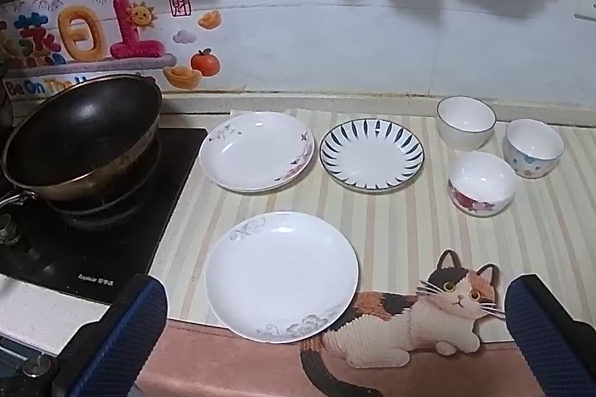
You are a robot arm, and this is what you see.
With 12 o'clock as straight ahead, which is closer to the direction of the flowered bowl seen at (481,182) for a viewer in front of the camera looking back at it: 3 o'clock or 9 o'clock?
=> 9 o'clock
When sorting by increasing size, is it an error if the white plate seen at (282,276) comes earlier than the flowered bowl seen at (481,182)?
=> yes
